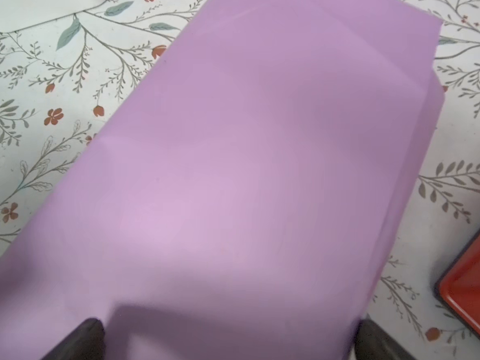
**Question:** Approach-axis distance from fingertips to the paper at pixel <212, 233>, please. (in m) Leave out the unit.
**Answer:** 0.022

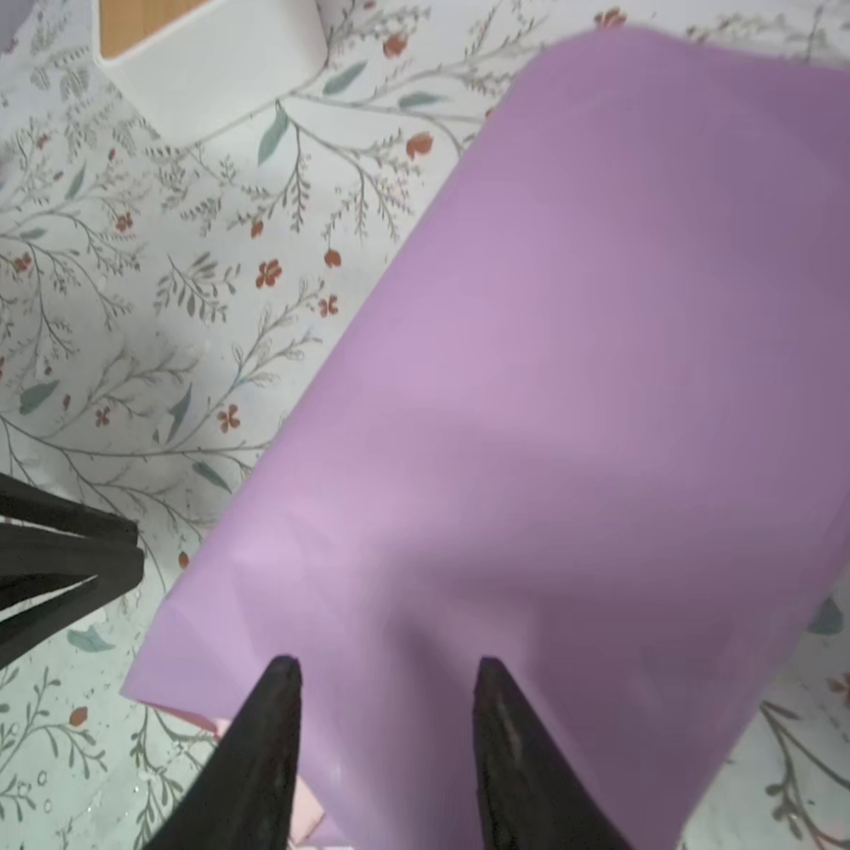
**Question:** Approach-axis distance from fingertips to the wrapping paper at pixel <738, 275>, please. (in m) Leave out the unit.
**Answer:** 0.059

